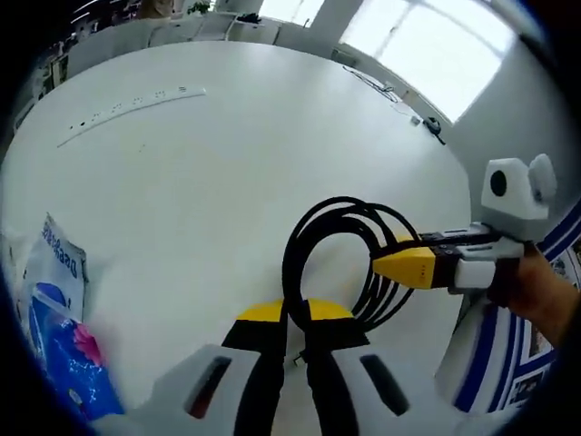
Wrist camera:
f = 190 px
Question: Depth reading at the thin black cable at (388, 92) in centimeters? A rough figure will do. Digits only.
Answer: 106

